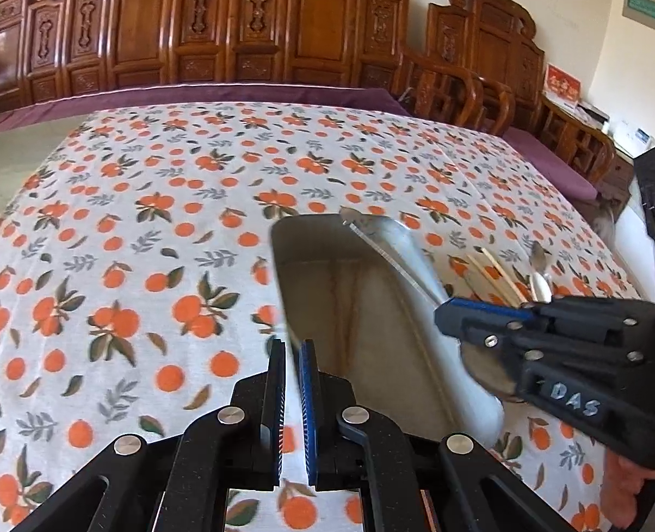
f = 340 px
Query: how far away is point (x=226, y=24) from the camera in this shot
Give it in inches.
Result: 38 in
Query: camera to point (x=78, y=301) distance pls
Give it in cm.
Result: 23 cm
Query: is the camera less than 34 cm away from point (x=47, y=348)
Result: yes
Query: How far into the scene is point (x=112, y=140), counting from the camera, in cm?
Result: 44 cm
